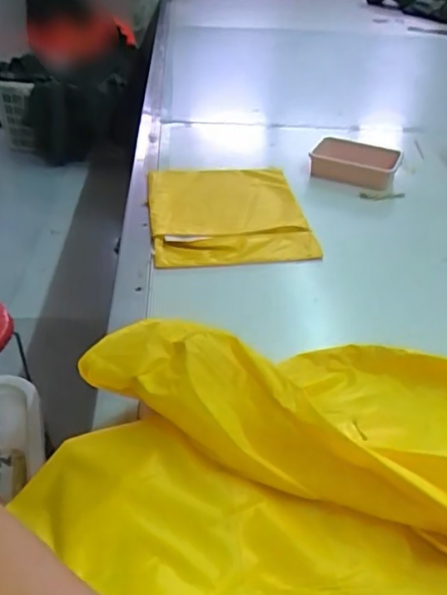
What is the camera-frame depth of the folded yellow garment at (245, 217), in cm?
100.8
